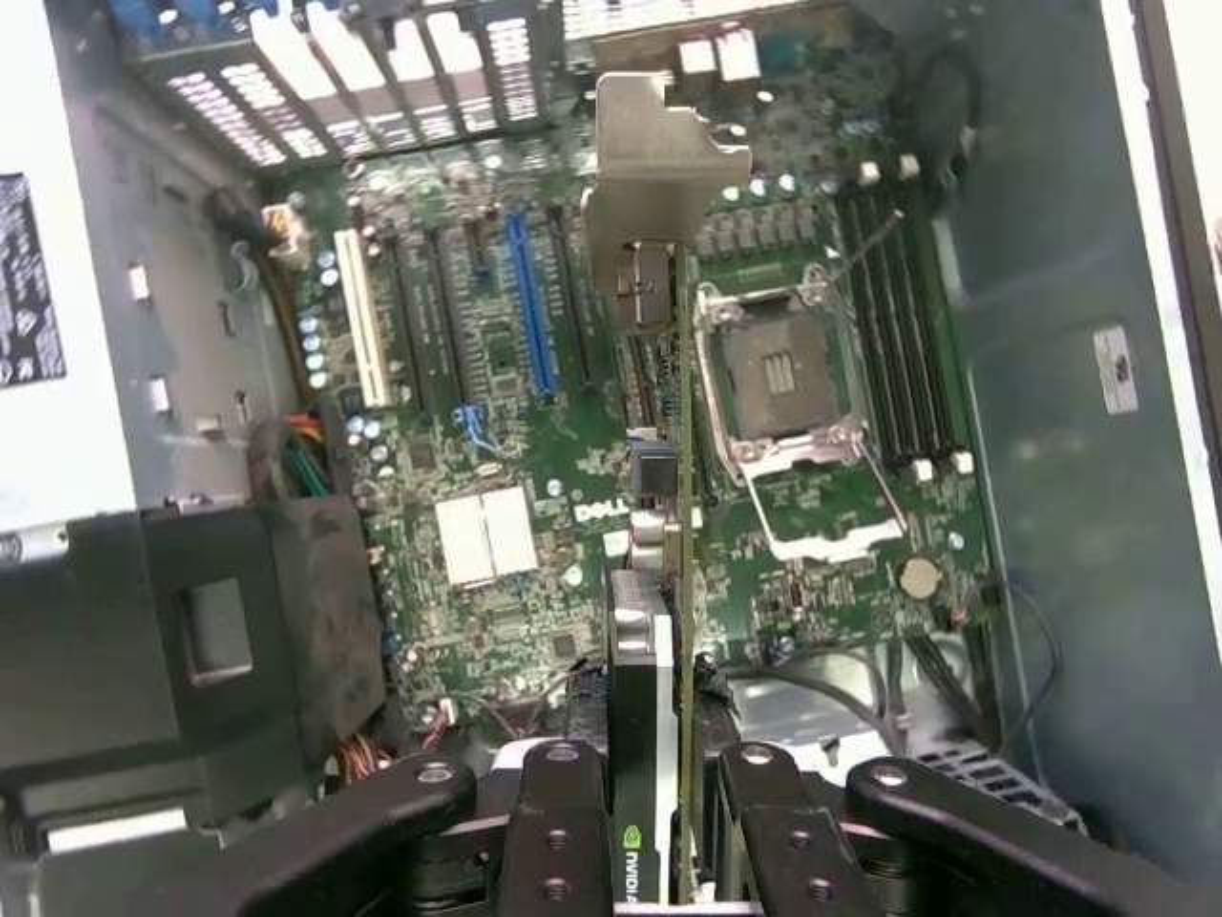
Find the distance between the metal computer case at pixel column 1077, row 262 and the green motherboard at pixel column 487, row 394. Best guess: 258mm.
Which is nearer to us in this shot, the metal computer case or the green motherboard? The metal computer case, by the look of it.
